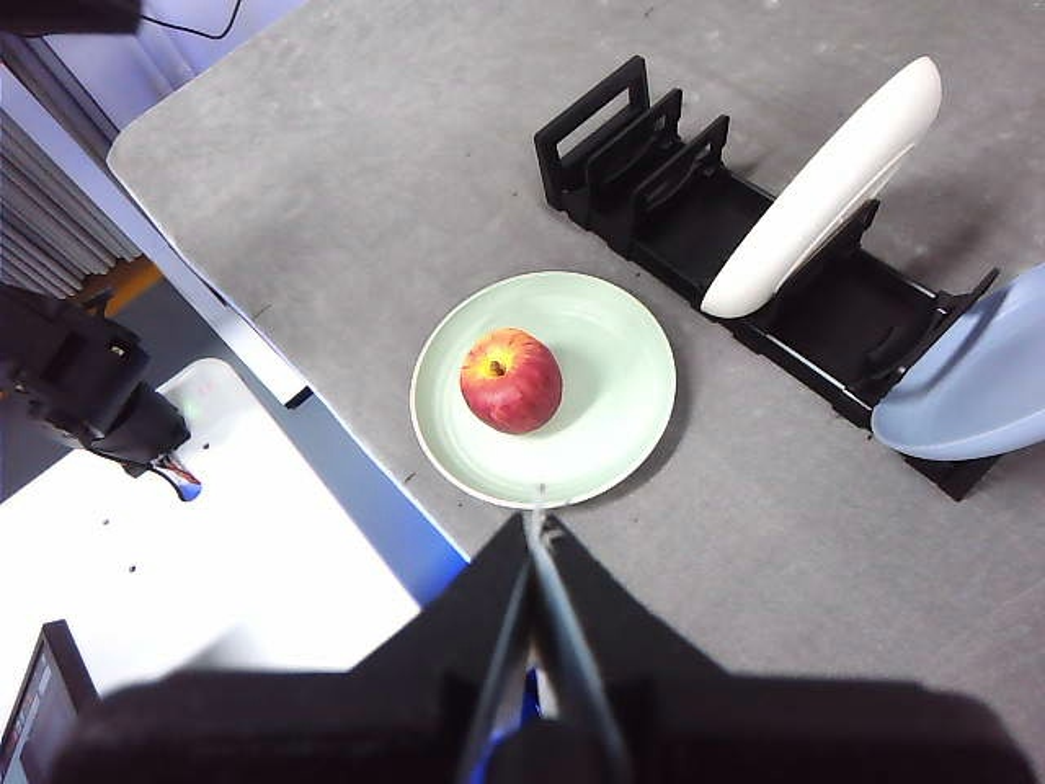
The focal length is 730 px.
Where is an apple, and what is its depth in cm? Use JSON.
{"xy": [511, 381], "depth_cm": 50.5}
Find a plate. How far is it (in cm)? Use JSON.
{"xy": [613, 392], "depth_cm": 55.6}
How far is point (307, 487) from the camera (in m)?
0.56
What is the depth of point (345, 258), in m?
0.66
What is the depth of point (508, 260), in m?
0.64
